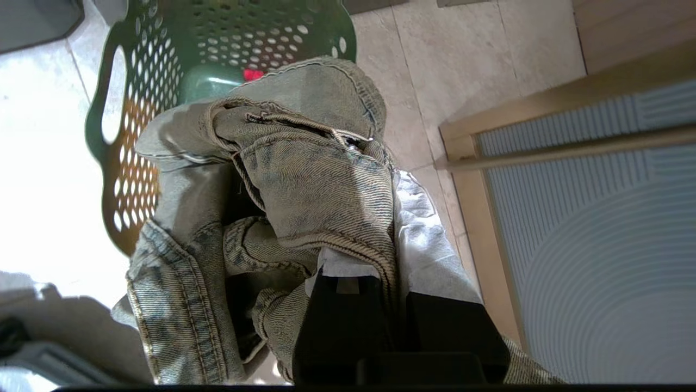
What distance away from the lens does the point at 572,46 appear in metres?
1.05

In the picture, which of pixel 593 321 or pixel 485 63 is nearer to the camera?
pixel 593 321

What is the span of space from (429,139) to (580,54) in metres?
0.60

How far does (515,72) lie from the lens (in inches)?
38.55

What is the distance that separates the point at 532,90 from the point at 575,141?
56.8cm

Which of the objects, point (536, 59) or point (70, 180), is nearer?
point (70, 180)

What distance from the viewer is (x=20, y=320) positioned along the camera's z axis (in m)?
0.61

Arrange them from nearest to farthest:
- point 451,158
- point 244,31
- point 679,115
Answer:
point 679,115, point 244,31, point 451,158

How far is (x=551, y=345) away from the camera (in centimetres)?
76.5

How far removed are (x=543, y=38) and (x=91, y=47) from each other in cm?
111.2

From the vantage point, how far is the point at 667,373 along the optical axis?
0.56 meters

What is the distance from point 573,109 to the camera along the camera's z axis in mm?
575

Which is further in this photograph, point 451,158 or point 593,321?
point 451,158

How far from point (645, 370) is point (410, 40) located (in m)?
0.81

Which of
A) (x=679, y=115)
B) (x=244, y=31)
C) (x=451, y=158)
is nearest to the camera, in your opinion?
(x=679, y=115)

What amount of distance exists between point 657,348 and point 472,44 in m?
0.76

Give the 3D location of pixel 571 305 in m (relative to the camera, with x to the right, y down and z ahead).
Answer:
(0.439, 0.216, 0.689)

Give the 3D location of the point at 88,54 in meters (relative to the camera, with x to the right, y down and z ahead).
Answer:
(-0.478, -0.258, 0.654)

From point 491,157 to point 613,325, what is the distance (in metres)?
0.36

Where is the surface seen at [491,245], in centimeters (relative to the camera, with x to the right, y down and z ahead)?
(34.8, 12.3, 86.0)

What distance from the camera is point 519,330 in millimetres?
847

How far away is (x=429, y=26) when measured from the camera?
0.90m

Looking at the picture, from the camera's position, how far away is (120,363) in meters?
0.65
